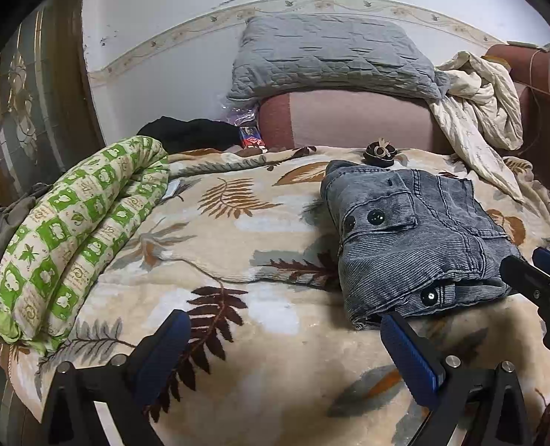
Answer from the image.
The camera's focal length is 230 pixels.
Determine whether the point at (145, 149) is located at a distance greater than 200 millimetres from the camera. yes
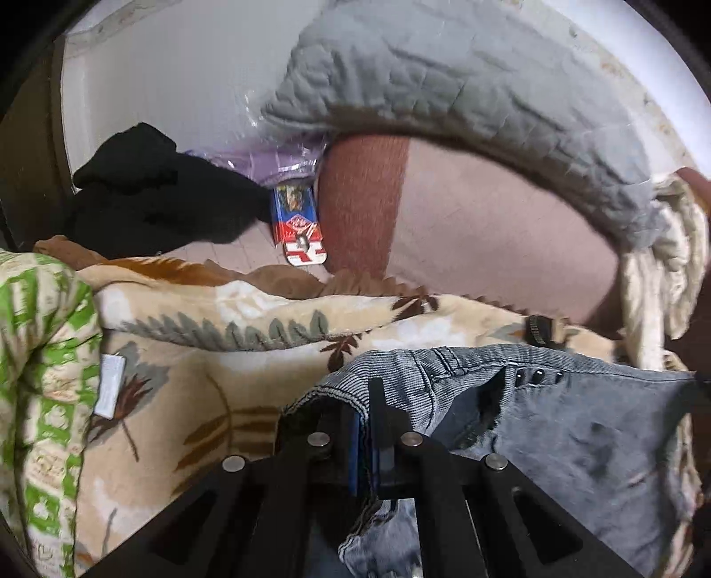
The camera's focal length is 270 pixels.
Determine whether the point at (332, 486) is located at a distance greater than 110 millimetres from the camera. no
